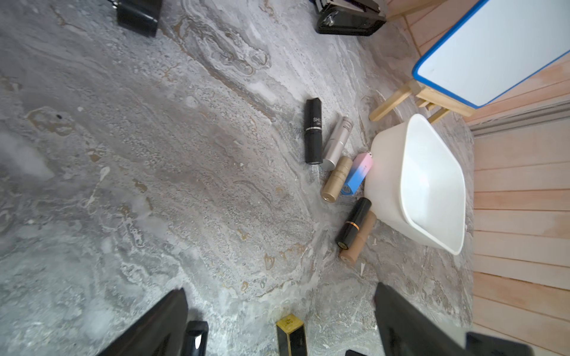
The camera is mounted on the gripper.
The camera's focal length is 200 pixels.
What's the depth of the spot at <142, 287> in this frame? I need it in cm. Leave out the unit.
15.1
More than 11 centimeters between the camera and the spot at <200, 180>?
yep
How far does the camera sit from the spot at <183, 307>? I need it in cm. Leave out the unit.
9.2
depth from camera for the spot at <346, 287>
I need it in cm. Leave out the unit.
27.6
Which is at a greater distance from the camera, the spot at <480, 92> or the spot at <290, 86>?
spot at <480, 92>
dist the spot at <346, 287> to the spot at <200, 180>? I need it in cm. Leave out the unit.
23.5
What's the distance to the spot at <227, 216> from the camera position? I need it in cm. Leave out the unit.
19.1
